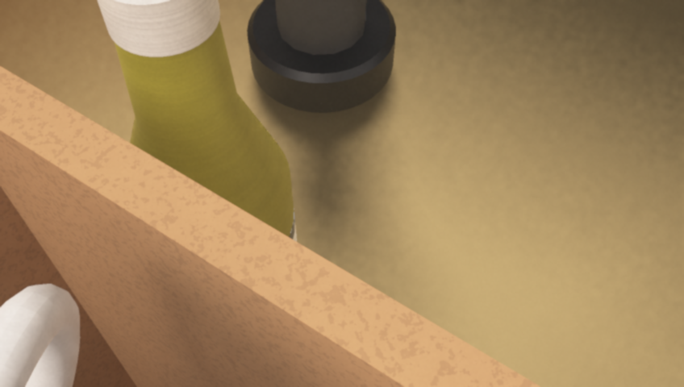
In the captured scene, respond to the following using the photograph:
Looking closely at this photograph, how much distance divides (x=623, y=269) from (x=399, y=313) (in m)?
0.293

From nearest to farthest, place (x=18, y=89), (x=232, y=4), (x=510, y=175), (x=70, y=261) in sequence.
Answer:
(x=18, y=89) < (x=70, y=261) < (x=510, y=175) < (x=232, y=4)

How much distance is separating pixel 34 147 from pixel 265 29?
11.97 inches

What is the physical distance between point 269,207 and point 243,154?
2.4cm

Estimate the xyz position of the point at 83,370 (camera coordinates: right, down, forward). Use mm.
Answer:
(-105, 72, 287)

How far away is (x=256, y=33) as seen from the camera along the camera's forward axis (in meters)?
0.443

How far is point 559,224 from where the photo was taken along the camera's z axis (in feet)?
1.332

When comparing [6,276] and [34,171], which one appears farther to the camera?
[6,276]

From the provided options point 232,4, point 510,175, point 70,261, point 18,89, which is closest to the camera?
point 18,89

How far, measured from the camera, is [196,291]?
0.160 m

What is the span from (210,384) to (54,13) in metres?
0.371

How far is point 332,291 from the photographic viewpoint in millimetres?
137

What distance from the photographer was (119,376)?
1.037 feet

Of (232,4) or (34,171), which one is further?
(232,4)

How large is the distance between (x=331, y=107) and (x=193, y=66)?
0.259 meters

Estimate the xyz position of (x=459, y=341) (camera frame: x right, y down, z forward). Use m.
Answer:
(0.022, 0.028, 0.131)

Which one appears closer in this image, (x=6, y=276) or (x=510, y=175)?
(x=6, y=276)

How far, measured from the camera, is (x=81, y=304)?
0.262 meters

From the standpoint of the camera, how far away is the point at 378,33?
444 mm

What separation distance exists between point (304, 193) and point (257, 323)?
10.53 inches

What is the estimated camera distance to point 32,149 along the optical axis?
6.15 inches

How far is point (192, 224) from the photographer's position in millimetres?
145

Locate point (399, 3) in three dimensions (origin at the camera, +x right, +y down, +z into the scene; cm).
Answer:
(4.2, -13.8, 51.2)
